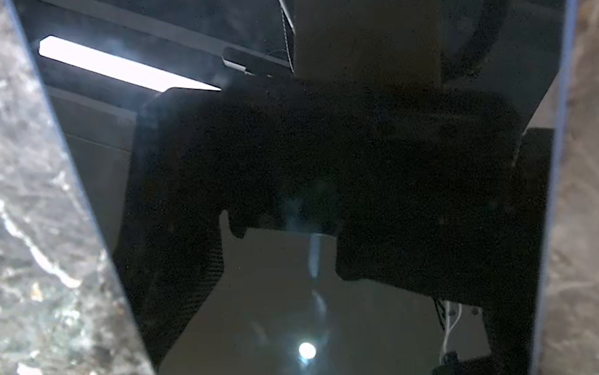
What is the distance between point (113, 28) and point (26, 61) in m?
0.017

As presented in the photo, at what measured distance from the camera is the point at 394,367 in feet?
0.312

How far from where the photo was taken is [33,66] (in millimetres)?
73

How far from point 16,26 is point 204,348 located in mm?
66

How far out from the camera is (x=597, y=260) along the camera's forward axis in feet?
0.260

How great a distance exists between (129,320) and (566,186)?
0.283ft

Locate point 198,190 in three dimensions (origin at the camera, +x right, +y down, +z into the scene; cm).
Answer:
(-1.7, 0.0, 8.0)

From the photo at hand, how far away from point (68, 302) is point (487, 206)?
8.4 cm

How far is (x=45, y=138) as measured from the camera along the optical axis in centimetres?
7.9

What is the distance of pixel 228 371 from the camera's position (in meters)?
0.101

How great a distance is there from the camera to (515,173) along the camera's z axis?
0.073 meters

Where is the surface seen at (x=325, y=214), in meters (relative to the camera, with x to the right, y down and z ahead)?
(0.005, 0.004, 0.080)

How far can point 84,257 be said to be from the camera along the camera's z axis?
3.59 inches

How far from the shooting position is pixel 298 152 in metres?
0.075

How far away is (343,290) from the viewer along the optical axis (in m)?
0.087

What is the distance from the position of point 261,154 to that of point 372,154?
18 mm

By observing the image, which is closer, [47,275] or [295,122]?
[295,122]

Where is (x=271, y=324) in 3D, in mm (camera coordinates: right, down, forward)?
(-5, 25, 93)

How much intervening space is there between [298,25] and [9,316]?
0.086m

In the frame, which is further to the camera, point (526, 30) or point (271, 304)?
point (271, 304)

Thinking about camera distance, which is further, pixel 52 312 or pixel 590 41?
pixel 52 312
